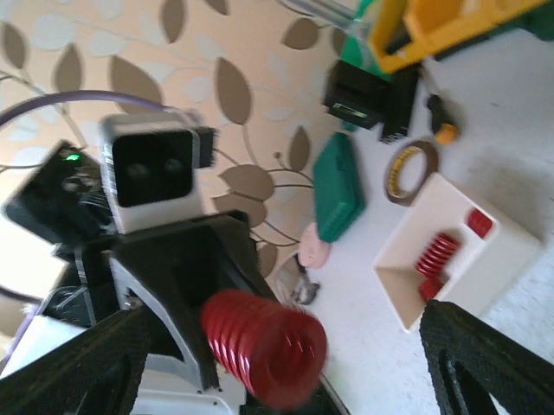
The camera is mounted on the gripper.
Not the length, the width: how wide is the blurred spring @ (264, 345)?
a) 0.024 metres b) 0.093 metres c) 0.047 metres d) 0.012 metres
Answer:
a
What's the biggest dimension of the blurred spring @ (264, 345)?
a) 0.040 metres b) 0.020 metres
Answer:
a
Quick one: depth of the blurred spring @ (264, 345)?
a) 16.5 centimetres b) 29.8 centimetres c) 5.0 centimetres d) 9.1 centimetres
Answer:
d
